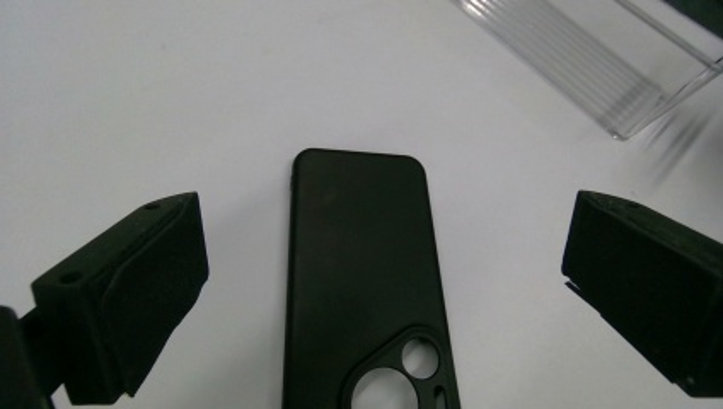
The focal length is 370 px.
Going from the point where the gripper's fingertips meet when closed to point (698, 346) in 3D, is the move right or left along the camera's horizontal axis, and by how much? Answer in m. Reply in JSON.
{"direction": "right", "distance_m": 0.041}

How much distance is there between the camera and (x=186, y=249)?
7.6 cm

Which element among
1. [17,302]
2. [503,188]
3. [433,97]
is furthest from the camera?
[433,97]

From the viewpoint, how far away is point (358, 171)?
21.1 cm

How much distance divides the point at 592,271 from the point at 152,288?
8.5 centimetres

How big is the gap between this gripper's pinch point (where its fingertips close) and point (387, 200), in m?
0.095

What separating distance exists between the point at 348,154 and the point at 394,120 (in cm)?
5.2

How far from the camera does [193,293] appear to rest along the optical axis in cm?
7.9

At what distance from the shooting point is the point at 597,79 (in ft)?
1.022

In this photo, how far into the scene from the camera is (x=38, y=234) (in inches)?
6.71

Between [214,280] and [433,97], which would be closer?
[214,280]

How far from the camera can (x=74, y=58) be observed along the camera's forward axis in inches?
8.62

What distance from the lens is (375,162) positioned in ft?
0.709

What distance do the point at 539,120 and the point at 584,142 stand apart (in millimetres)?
37

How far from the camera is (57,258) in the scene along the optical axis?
0.168 m

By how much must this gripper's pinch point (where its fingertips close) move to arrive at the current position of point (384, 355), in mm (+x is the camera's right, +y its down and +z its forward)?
(0, 65, 54)

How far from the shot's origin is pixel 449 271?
204 millimetres

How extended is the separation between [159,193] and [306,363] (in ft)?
0.376

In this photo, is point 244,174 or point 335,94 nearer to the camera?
point 244,174

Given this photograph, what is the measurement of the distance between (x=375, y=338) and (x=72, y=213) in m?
0.158

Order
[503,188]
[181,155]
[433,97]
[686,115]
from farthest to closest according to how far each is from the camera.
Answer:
[686,115]
[433,97]
[503,188]
[181,155]

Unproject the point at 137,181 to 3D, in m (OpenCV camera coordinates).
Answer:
(-0.117, -0.012, 0.192)

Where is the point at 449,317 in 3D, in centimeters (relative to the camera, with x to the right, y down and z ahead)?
(4.6, 5.9, 19.2)

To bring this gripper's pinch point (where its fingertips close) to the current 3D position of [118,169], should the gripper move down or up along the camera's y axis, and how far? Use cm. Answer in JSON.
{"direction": "up", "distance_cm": 2.0}

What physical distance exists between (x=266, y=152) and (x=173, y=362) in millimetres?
117

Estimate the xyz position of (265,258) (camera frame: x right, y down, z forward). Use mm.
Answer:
(-49, 27, 187)

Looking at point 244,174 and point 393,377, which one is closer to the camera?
point 393,377
